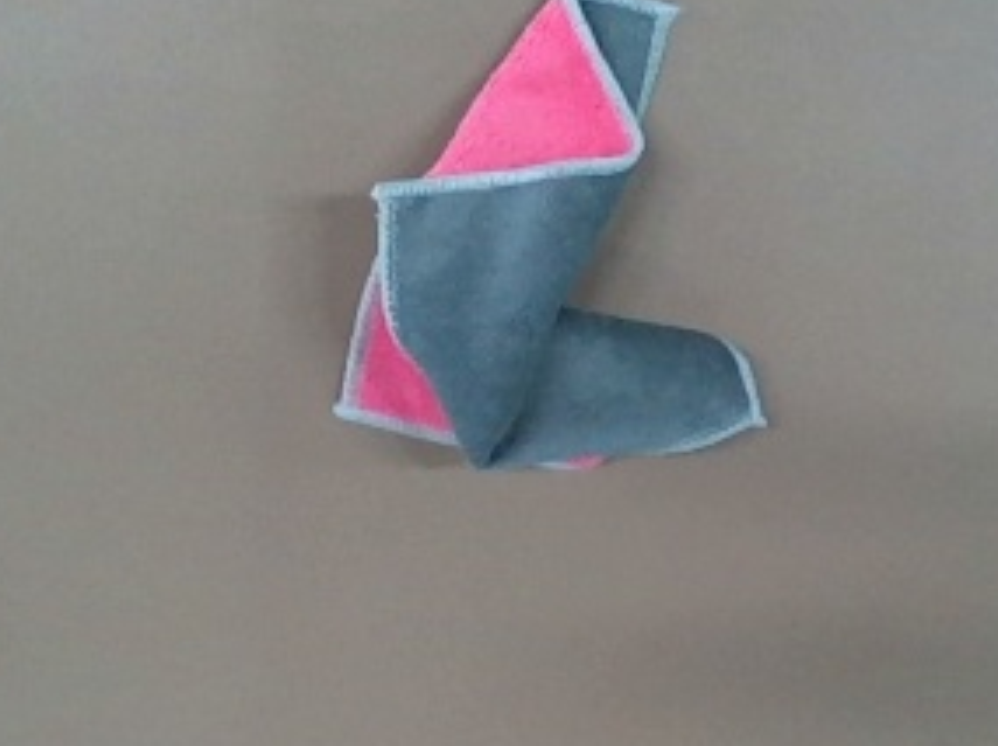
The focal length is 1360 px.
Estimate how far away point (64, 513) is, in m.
0.57
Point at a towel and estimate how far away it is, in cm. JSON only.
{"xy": [477, 358], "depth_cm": 51.0}
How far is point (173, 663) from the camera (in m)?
0.59
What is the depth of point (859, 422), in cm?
57.8
